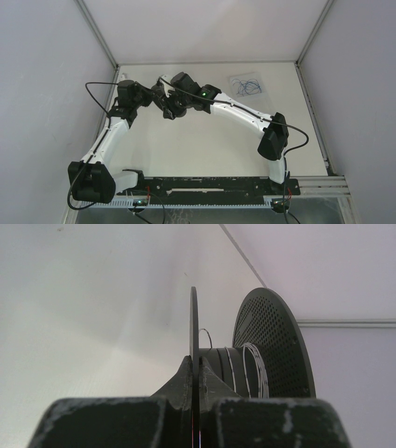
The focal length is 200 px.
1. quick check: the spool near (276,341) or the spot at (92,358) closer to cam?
the spool near (276,341)
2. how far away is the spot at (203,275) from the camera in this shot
18.1 in
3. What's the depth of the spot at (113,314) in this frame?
12.1 in
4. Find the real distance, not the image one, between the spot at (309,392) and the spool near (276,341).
1.8 in
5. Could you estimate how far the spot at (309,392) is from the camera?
4.6 in
